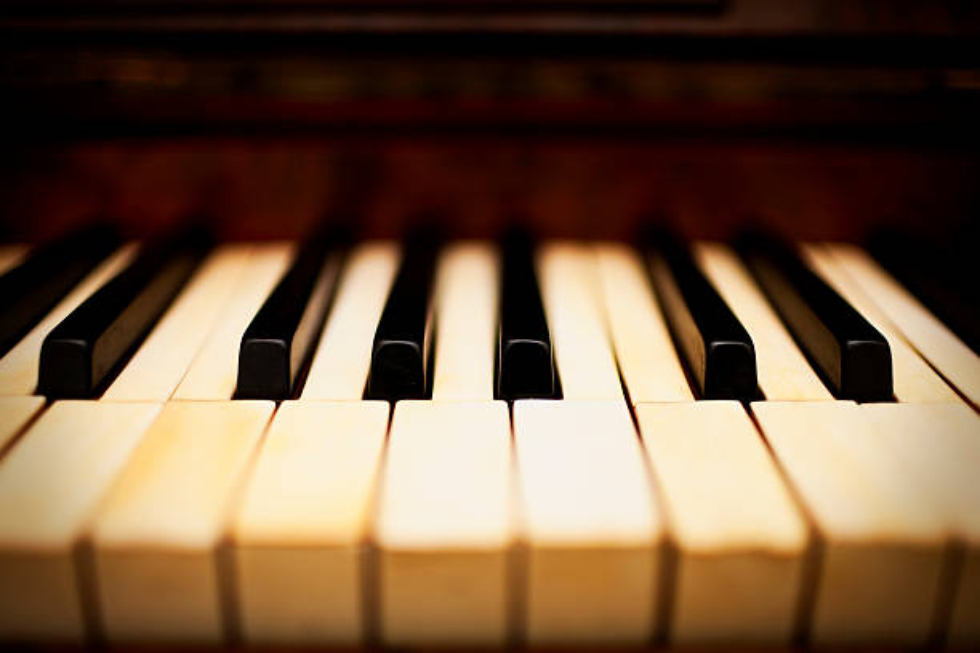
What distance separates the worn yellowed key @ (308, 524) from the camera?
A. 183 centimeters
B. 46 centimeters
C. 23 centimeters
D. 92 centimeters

C

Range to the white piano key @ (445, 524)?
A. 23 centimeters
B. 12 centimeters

A

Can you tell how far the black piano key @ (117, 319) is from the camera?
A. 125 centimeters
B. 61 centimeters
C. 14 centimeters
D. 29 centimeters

D

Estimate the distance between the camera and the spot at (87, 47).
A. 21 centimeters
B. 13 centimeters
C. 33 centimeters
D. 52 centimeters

C

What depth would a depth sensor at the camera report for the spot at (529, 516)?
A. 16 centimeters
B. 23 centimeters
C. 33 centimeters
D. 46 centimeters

B

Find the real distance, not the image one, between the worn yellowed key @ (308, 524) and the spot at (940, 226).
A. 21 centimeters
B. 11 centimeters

A

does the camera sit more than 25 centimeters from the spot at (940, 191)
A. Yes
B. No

A

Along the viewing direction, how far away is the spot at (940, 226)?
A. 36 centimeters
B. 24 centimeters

A

